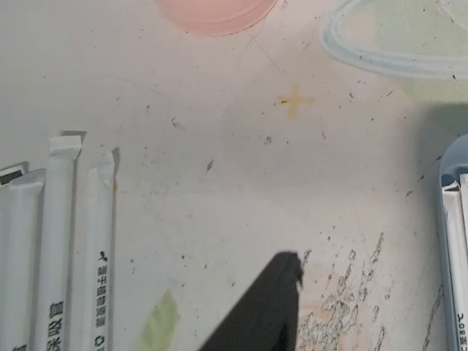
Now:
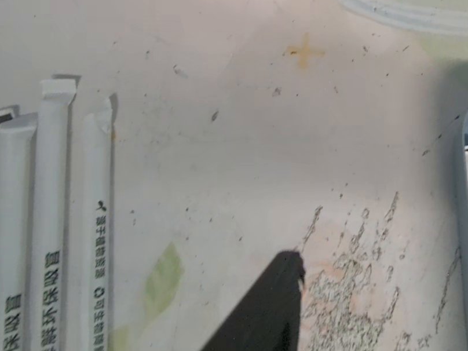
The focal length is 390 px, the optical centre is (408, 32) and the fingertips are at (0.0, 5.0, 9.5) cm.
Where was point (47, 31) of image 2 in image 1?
[55, 91]
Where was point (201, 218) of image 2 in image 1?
[196, 265]
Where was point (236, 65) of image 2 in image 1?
[230, 116]
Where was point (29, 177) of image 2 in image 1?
[36, 231]
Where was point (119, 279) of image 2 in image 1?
[118, 327]
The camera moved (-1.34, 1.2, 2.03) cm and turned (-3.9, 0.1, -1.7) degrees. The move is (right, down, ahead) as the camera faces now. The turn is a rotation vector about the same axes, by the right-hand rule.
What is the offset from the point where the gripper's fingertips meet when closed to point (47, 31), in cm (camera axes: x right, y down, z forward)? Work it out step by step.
In image 1: (55, 91)
Lens distortion: small, but non-square pixels can throw off triangulation
Estimated depth ≈ 23.0 cm
Right of the camera = (x - centre x) × depth / focal length = (47 - 408) × 23.0 / 390 = -21.3 cm
Down from the camera = (y - centre y) × depth / focal length = (31 - 32) × 23.0 / 390 = -0.1 cm
From the fingertips = (right, down, depth) - fingertips = (-21.3, -0.1, 23.0) - (0.0, 5.0, 9.5) = (-21.3, -5.1, 13.5) cm
Between the fingers? no
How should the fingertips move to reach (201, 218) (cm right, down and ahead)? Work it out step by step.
In image 1: (196, 265)
Lens distortion: small
With the camera's turn undone = (196, 265) rotated by (3.9, -0.1, 1.7) degrees = (197, 224)
Parallax in y = 224 - 218 = 6 px, too small to triangulate
Estimated depth ≈ 20.9 cm
Right of the camera ≈ -11.1 cm
Down from the camera ≈ 9.2 cm
From the fingertips = (right, down, depth) - fingertips = (-11.1, 9.2, 20.9) - (0.0, 5.0, 9.5) = (-11.1, 4.2, 11.4) cm
Between the fingers? no
